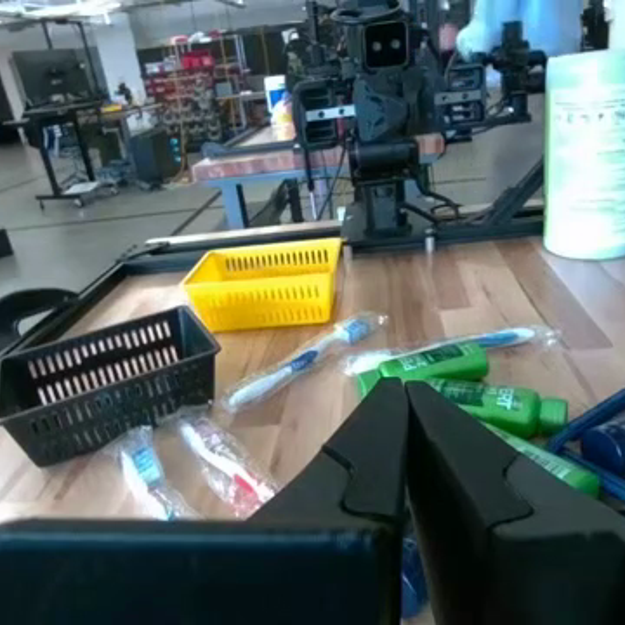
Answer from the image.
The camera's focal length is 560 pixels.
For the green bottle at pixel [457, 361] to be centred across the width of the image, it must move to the left.
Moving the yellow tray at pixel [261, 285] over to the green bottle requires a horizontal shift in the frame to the right.
